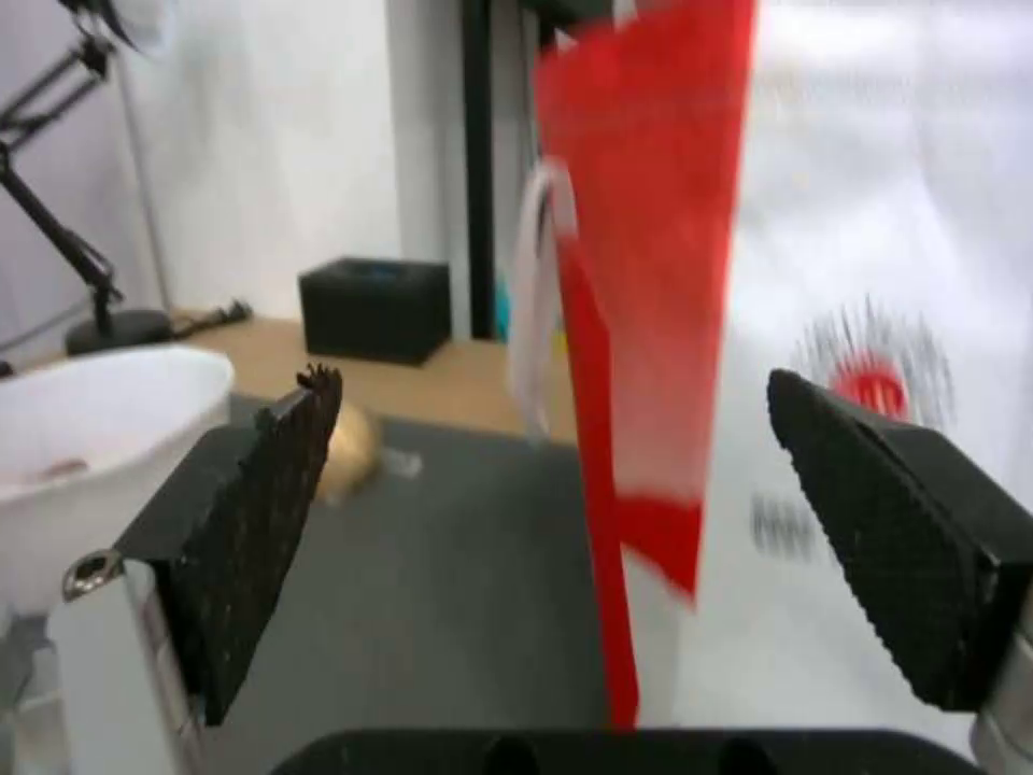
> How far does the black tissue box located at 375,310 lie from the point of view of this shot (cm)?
77.2 cm
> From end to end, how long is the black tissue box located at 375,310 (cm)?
22.8 cm
